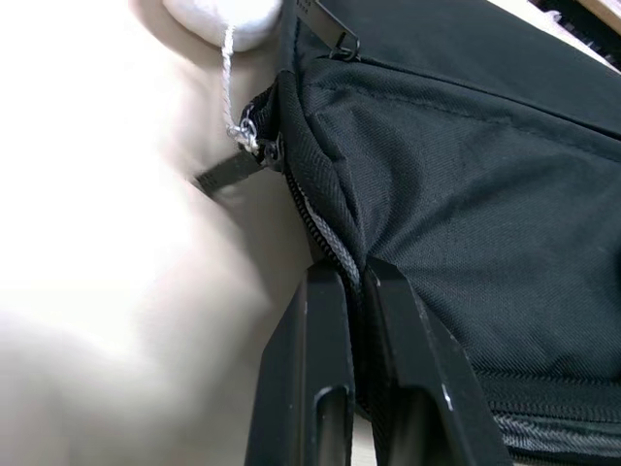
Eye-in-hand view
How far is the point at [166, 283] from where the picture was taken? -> Roughly 3.8 inches.
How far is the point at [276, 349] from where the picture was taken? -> Roughly 2.5 inches.
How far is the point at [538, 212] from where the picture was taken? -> Roughly 5.3 inches.
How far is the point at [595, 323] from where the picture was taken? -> Roughly 4.7 inches.
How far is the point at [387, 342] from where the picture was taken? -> Roughly 2.6 inches.
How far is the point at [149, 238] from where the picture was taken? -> Roughly 4.1 inches.
